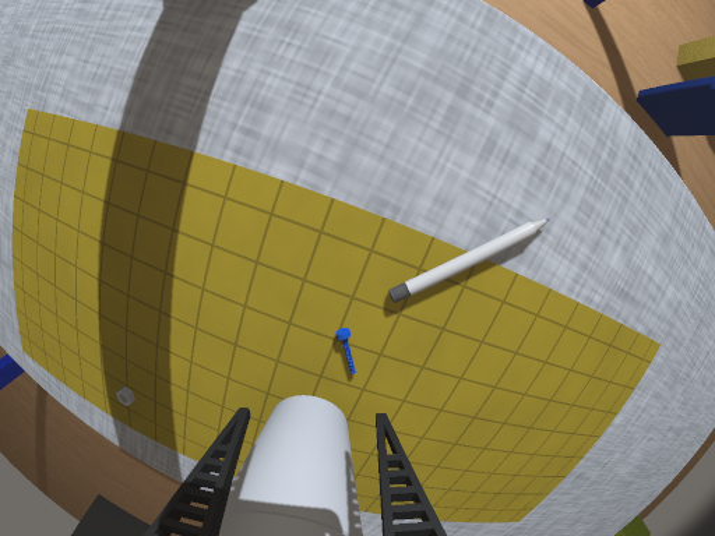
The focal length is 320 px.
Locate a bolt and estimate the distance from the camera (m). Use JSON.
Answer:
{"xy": [347, 348], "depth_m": 0.208}

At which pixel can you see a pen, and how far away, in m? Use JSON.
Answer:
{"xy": [465, 260], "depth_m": 0.188}

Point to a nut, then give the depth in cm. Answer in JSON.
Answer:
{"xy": [126, 395], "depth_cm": 22.5}

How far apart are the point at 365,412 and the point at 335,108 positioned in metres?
0.214

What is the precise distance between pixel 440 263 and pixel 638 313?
0.206 m

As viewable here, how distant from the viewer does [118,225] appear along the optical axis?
0.631ft

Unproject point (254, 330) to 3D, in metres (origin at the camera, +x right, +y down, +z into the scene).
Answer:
(-0.071, 0.043, 0.212)

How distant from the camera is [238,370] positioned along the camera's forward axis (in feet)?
0.728

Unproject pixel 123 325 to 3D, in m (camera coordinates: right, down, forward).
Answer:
(-0.194, 0.048, 0.215)

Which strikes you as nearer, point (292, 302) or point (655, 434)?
point (292, 302)

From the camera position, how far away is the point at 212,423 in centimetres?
23.9

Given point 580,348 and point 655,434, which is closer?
point 580,348

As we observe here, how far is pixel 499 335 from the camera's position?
21.2 cm

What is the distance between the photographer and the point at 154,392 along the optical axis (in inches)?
9.15

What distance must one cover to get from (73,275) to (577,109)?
419mm

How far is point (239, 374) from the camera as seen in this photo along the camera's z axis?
0.223m

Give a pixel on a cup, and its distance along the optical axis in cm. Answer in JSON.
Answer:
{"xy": [296, 476], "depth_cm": 14.2}

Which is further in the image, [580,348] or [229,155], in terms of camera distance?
[580,348]

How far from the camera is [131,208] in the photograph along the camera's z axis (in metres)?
0.189

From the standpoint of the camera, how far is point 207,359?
0.220m

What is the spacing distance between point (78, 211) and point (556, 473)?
1.753 feet
